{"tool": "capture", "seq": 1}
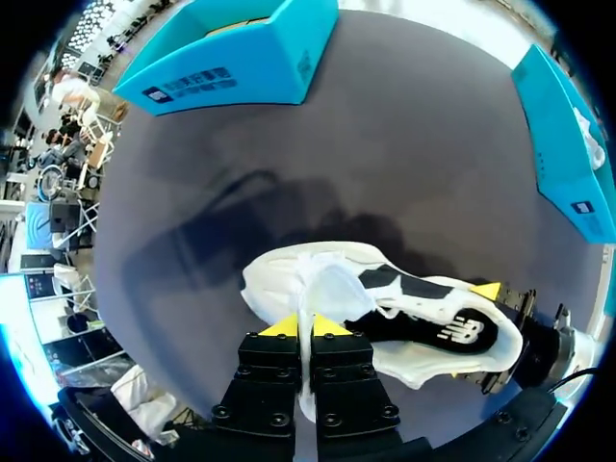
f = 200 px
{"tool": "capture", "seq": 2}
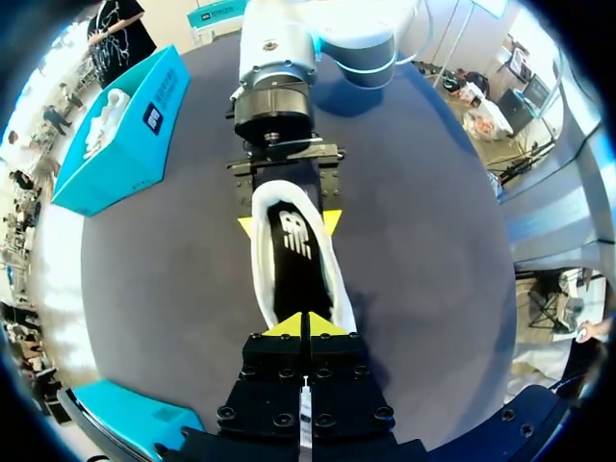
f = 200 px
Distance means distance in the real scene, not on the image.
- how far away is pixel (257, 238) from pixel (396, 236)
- Around 18.9 centimeters.
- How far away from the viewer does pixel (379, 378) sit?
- 22.1 centimeters from the camera.
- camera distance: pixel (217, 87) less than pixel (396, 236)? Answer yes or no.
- no
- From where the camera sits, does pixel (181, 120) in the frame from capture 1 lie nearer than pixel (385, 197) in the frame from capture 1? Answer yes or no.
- no
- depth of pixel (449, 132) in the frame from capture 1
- 19.7 centimeters from the camera.
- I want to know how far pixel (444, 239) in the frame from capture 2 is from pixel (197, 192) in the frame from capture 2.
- About 39.3 centimeters apart.
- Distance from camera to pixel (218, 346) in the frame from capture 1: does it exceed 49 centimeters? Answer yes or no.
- no
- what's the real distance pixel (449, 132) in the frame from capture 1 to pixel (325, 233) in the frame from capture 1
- My estimate is 21.9 centimeters.
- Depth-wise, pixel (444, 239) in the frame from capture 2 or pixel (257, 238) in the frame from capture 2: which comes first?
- pixel (257, 238) in the frame from capture 2
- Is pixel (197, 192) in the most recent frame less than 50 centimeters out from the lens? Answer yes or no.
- yes
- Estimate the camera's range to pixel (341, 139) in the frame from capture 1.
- It's roughly 22.8 centimeters from the lens.
